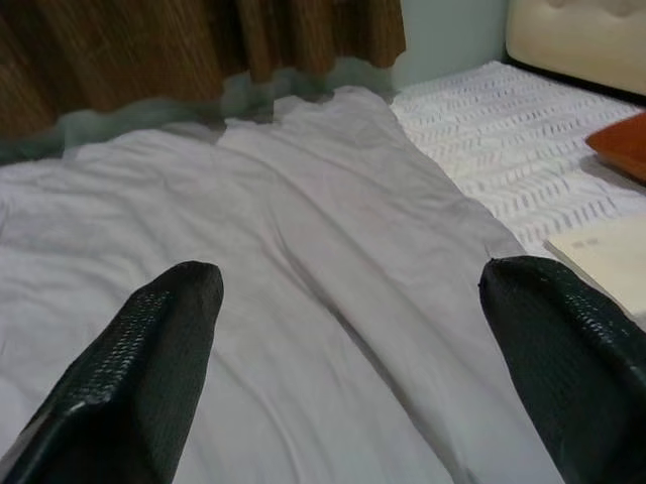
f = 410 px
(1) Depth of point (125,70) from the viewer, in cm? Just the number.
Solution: 83.6
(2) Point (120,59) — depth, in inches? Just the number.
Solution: 32.4
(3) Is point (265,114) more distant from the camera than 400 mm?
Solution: yes
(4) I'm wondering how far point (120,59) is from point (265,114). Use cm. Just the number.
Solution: 30.8
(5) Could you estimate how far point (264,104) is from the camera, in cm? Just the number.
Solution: 95.6
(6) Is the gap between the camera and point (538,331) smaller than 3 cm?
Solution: no
